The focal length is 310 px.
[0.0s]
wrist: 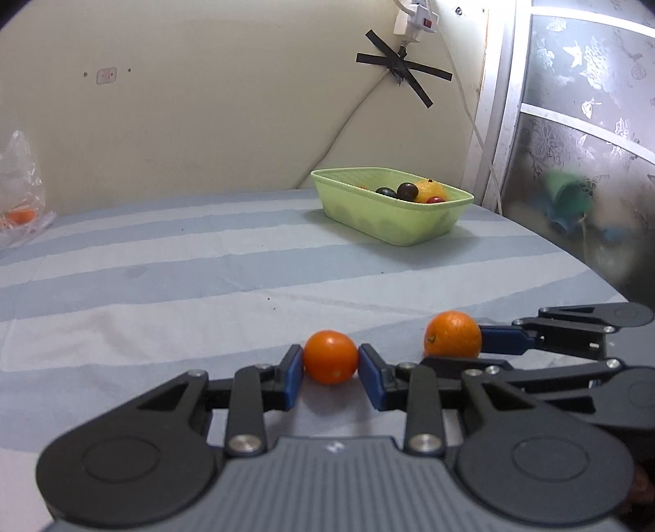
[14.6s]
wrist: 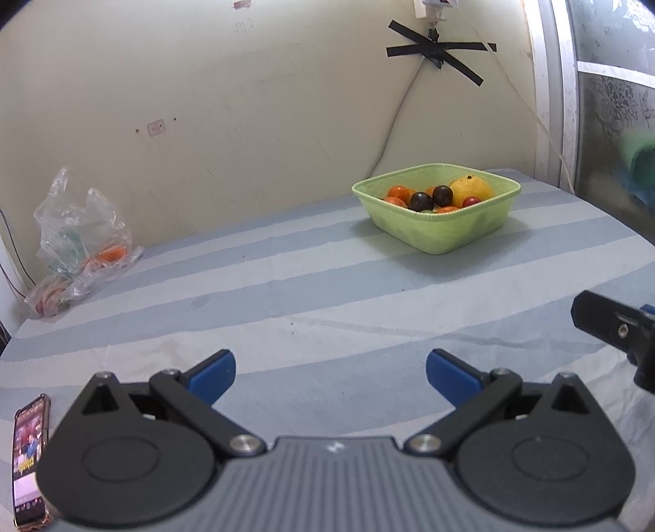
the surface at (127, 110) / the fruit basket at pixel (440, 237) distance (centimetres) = 54.1
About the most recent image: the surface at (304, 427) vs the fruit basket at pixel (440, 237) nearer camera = surface at (304, 427)
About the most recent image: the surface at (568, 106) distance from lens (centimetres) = 41.2
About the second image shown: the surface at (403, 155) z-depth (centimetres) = 51.4
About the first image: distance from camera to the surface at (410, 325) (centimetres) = 20.8
